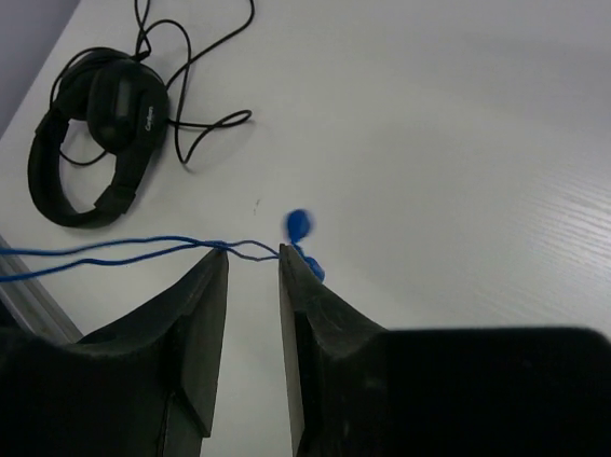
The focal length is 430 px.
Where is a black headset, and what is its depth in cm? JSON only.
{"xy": [112, 93], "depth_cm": 36.7}
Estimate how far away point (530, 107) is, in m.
0.26
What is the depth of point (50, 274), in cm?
44.4
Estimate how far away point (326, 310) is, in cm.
8.8
